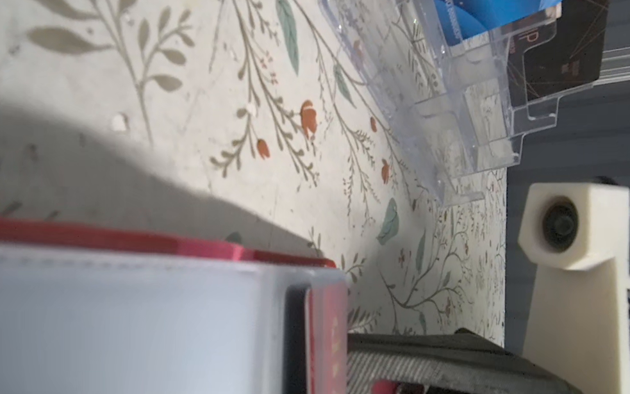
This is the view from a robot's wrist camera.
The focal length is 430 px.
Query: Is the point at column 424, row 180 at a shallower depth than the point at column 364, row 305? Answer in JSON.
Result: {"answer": false}
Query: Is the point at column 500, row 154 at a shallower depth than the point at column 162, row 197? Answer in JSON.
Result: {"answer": false}
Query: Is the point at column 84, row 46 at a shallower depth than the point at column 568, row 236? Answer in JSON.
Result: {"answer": true}
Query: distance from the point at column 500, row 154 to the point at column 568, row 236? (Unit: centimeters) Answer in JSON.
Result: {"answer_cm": 14.8}
